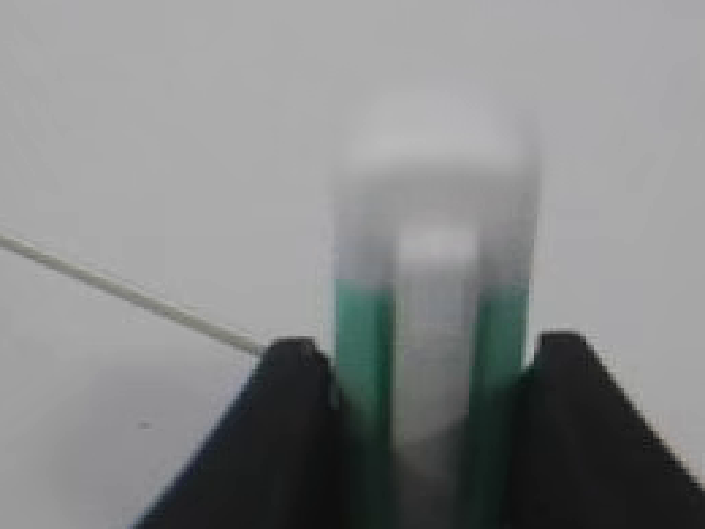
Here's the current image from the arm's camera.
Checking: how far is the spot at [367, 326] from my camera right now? Approx. 4.2 inches
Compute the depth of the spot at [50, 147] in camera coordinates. Approx. 13.8 inches
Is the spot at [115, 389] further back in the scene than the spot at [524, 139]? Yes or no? No
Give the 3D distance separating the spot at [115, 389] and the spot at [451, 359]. Approx. 8.0 inches
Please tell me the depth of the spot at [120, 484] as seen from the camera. Approx. 11.2 inches
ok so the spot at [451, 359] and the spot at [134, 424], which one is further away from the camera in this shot The spot at [134, 424]
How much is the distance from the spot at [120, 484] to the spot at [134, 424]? Approx. 0.6 inches
